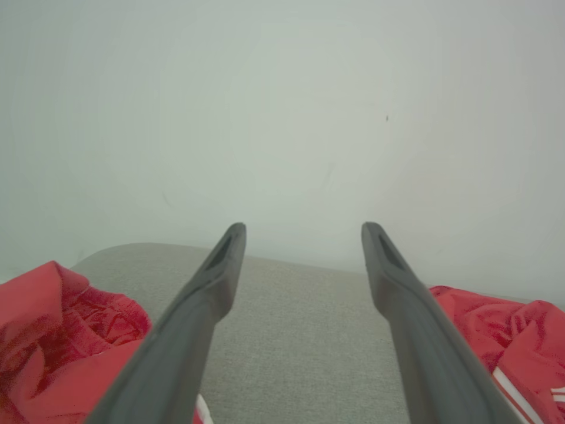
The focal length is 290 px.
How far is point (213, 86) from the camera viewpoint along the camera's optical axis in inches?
21.26

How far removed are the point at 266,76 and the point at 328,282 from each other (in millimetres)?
378

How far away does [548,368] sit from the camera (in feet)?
0.850

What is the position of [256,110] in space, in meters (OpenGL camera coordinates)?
(-0.047, 0.190, -0.546)

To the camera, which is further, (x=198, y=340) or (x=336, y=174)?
(x=336, y=174)

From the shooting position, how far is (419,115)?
518mm

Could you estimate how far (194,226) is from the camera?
2.086ft

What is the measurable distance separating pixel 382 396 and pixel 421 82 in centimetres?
50.0

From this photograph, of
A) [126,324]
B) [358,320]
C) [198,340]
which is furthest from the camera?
[358,320]

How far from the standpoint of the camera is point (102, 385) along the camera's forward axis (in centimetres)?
18.6

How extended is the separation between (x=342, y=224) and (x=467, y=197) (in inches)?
10.17

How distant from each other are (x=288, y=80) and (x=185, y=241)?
1.312 ft

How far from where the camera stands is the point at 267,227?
24.37 inches

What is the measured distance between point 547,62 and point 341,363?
0.614m

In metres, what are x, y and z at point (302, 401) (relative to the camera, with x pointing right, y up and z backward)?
(0.017, -0.167, -0.241)

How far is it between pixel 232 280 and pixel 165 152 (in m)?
0.564

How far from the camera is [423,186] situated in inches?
21.94

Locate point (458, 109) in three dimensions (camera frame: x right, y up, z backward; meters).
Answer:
(0.323, 0.189, -0.507)

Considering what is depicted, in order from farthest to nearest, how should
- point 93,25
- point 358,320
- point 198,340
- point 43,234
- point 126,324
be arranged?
point 43,234
point 93,25
point 358,320
point 126,324
point 198,340

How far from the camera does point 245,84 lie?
53.3 cm

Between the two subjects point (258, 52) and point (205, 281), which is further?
point (258, 52)

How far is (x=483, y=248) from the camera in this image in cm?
58.6
